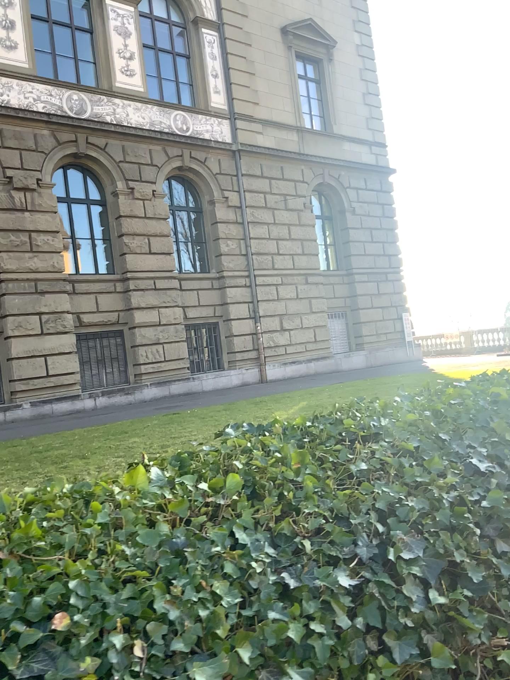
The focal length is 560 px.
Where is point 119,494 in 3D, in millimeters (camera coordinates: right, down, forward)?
(-331, 398, 1391)

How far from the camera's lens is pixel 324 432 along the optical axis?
1832 mm

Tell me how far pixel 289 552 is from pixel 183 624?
329mm

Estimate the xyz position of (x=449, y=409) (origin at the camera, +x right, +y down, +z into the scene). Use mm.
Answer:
(743, 291, 2150)

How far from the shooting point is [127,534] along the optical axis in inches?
47.7

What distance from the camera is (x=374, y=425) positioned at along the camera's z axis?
76.3 inches

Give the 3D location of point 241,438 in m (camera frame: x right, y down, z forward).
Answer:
(-0.04, 0.34, 1.83)

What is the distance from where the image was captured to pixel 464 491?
5.20 ft

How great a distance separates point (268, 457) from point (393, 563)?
1.52ft

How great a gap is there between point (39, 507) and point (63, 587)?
11.8 inches

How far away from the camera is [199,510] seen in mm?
1367

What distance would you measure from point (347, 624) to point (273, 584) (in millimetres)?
165

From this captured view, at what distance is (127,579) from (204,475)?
1.48ft

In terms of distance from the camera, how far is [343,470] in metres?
1.61

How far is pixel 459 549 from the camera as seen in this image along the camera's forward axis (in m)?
1.42

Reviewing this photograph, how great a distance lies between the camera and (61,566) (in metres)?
1.09

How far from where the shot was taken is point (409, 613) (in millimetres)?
1192
